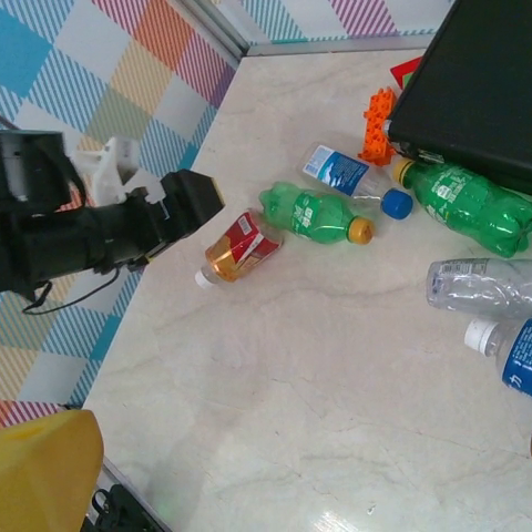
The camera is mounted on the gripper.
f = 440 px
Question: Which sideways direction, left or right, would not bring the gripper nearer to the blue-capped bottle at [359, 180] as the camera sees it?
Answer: left

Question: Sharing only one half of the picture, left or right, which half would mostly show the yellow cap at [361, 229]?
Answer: right

